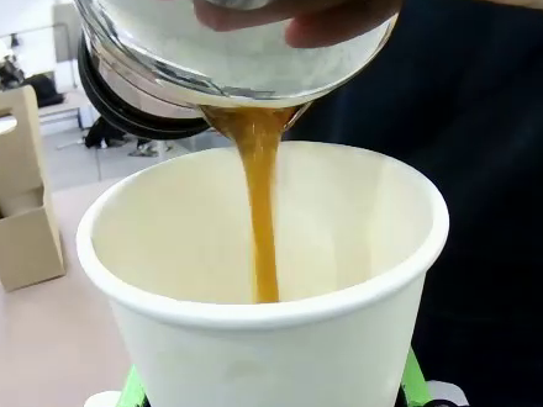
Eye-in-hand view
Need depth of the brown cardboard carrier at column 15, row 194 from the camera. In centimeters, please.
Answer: 53.5cm.
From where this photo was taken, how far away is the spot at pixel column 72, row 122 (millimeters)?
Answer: 5225mm.
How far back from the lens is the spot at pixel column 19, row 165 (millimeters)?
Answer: 522mm.
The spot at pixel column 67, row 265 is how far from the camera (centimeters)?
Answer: 53.0cm.
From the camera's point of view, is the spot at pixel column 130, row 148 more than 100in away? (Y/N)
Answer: Y.
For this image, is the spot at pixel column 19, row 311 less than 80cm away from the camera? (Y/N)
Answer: Y.
